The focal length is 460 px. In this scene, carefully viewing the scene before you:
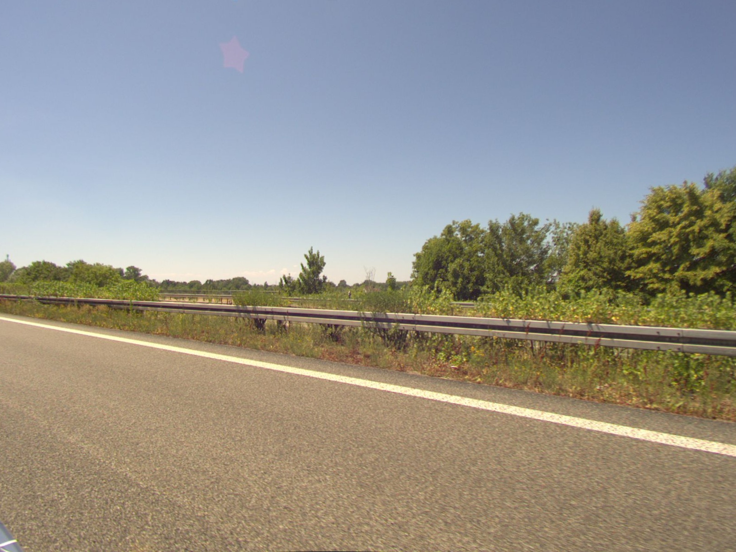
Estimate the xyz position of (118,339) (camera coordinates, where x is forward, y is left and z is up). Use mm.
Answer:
(11208, 6330, -1558)

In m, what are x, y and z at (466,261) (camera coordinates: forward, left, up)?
(35.68, -7.44, 1.12)

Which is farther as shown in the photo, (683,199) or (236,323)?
(683,199)

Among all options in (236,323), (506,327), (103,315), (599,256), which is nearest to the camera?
(506,327)

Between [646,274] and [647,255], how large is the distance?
4.44 ft

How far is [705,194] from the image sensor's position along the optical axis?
27.4 metres

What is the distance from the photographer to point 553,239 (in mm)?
36525

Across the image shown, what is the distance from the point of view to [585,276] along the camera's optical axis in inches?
1129

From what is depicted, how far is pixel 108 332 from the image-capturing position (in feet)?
41.5

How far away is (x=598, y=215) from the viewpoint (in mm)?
29563

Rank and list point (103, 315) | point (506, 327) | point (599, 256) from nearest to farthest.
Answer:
point (506, 327) → point (103, 315) → point (599, 256)

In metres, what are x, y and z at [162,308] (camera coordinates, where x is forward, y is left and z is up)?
(14.15, 6.55, -1.02)

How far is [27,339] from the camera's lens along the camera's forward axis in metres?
11.4

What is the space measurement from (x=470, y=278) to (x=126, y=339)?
88.3 feet

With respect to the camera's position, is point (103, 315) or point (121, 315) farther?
point (103, 315)

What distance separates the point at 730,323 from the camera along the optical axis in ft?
20.6

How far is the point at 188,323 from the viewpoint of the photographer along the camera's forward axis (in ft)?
41.7

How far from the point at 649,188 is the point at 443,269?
14.1 metres

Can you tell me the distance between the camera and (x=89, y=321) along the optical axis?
15.1 metres

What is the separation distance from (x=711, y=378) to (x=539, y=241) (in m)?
30.1

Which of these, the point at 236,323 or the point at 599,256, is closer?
the point at 236,323

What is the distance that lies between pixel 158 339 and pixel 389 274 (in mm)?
26741

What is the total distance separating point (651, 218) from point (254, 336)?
25.5 m
